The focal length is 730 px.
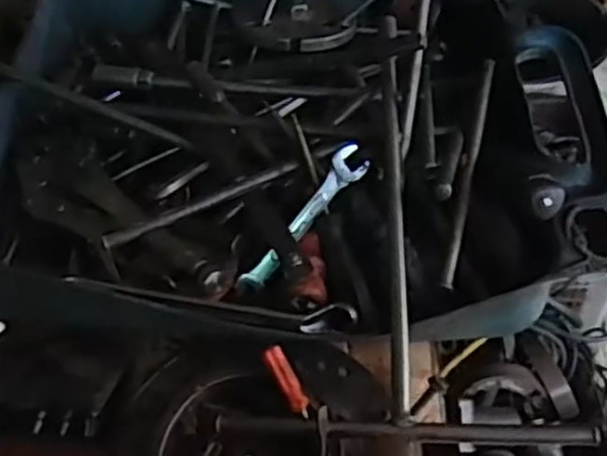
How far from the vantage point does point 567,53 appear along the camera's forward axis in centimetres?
53.7

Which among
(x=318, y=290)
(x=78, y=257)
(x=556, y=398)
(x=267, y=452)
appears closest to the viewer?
(x=267, y=452)

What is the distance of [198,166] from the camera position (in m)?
0.544

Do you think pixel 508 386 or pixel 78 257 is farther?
pixel 508 386

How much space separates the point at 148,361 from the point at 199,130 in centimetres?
17.1

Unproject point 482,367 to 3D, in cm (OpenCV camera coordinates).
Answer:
(23.6, 18.4, 98.3)

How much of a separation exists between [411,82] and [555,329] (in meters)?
0.662

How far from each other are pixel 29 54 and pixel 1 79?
48 millimetres

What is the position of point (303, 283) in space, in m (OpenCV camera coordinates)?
(0.000, 0.035, 0.463)

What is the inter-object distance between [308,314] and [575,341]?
28.06 inches

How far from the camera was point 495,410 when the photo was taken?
0.960 meters

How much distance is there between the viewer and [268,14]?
2.019ft

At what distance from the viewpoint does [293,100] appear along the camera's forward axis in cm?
58.1

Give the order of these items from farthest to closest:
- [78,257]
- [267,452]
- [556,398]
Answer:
[556,398] > [78,257] > [267,452]

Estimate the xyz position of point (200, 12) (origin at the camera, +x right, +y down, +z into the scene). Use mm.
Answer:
(-92, -194, 654)

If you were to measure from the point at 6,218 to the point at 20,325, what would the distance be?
0.095 meters

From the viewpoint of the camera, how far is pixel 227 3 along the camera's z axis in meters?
0.660

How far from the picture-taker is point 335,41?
2.000 feet

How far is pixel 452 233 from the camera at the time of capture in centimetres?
47.4

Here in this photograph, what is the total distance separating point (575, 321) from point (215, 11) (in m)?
0.695

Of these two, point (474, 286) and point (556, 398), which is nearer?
point (474, 286)

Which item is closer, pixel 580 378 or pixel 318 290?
pixel 318 290

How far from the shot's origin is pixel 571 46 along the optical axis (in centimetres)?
54.2
